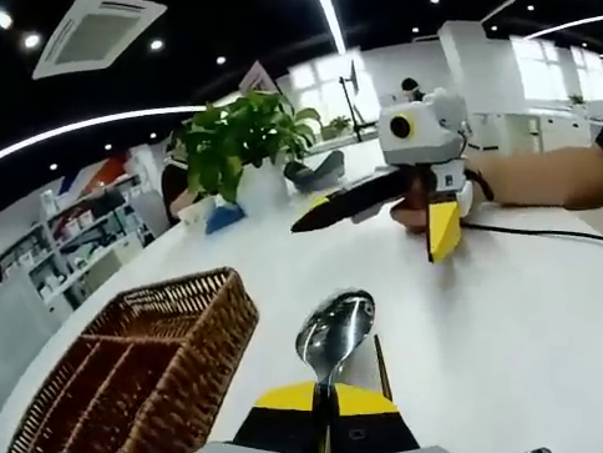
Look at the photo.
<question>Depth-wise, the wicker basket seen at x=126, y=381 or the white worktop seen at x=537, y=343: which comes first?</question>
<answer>The white worktop</answer>
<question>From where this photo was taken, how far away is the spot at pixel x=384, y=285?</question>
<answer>22 cm</answer>
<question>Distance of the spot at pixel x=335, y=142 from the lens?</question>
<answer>328 cm</answer>
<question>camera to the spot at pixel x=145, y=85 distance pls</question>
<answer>293 cm</answer>
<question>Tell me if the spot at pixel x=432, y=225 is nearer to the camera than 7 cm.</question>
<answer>No</answer>
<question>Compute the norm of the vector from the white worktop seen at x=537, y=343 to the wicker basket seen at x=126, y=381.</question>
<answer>31 cm</answer>
